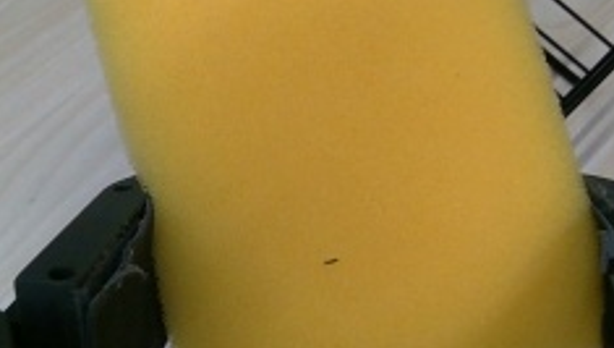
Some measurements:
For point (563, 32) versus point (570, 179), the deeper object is point (563, 32).
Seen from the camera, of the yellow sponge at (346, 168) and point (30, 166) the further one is point (30, 166).
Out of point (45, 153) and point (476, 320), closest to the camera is point (476, 320).
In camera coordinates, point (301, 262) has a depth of 8.7 centimetres.
